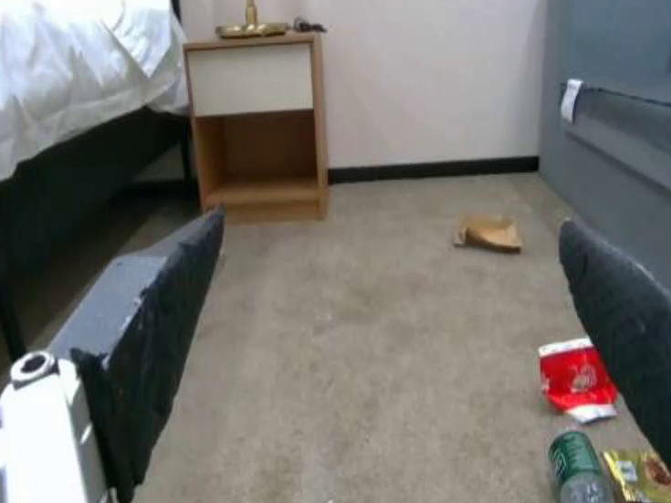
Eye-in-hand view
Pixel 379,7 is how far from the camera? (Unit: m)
1.594 m
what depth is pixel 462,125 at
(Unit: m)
1.685 m
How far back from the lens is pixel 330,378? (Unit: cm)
84.4 cm
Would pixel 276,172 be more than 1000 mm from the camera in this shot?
yep
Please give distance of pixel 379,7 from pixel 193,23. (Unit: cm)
68.1 cm
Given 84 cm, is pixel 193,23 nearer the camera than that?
nope
